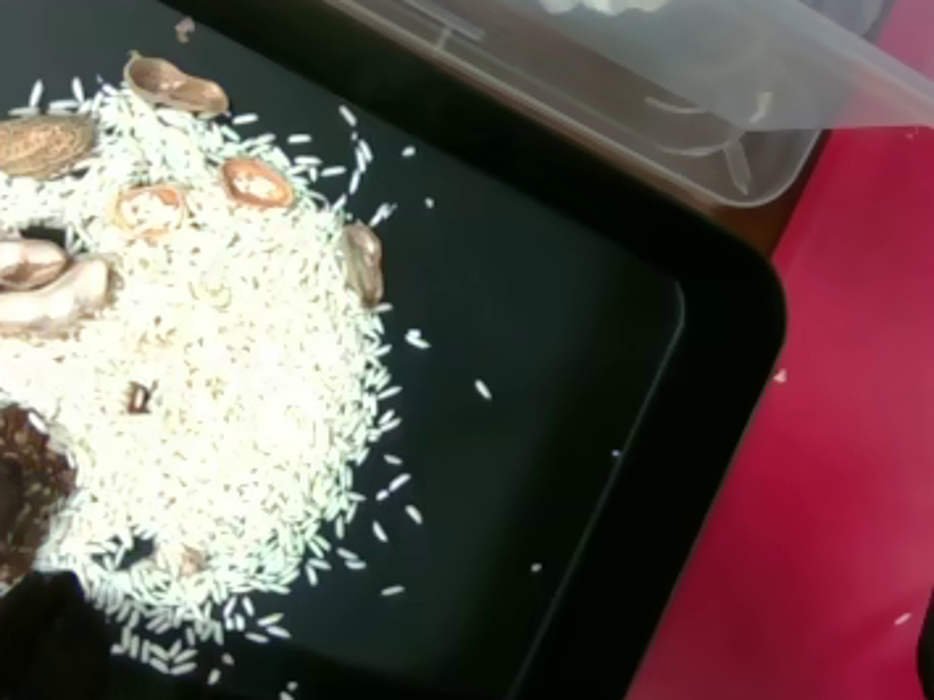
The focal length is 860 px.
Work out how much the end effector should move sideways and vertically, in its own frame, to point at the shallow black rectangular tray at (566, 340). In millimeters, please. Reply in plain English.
The sideways and vertical offset from the gripper's axis to the shallow black rectangular tray at (566, 340) is 16 millimeters to the right and 49 millimeters down.

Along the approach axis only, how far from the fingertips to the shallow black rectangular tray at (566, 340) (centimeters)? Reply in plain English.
Moving straight along its axis, the tool tip reaches the level of the shallow black rectangular tray at (566, 340) after 15.9 centimeters.

